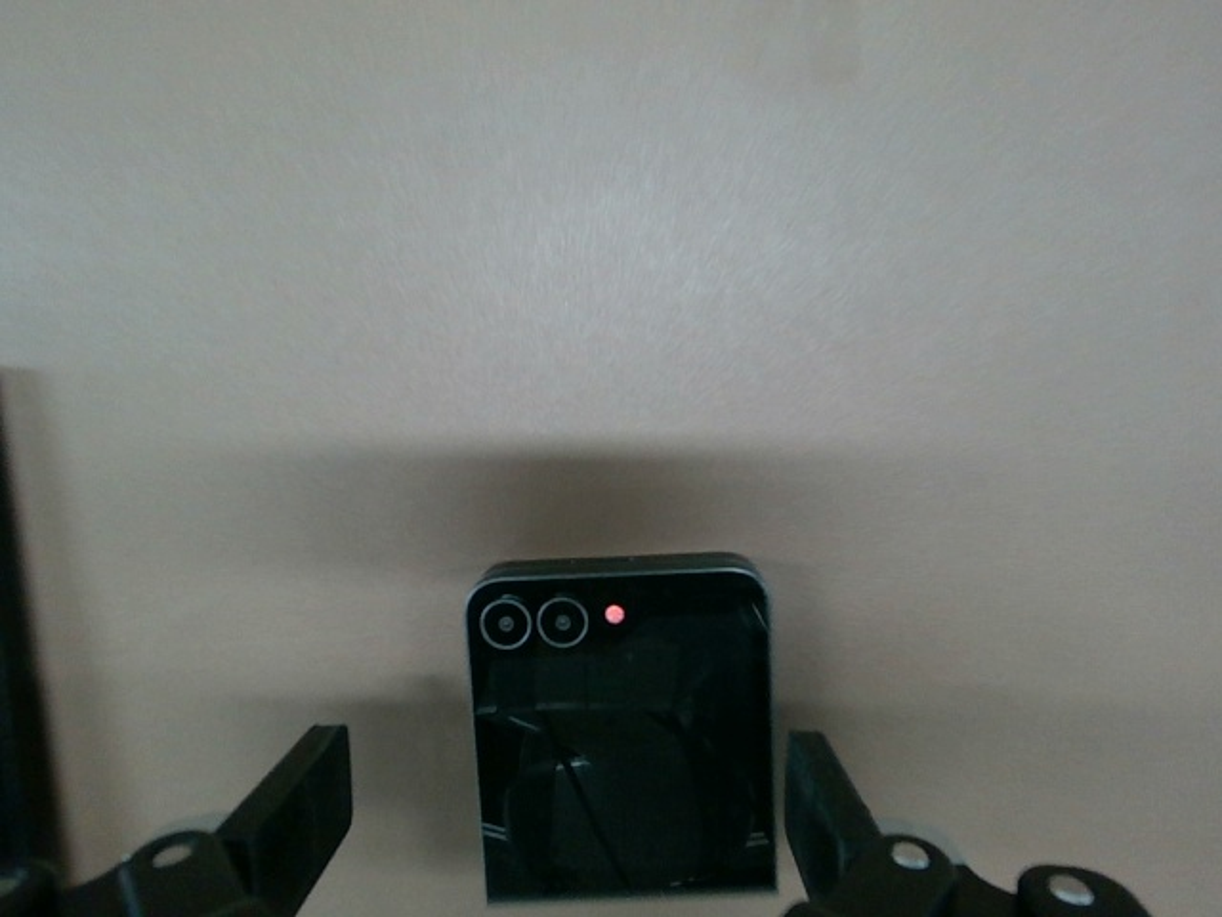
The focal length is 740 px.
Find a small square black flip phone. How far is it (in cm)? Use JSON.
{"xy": [621, 692], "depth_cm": 16.3}
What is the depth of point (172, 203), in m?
0.174
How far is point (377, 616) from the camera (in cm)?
18.6
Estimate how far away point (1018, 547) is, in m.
0.182
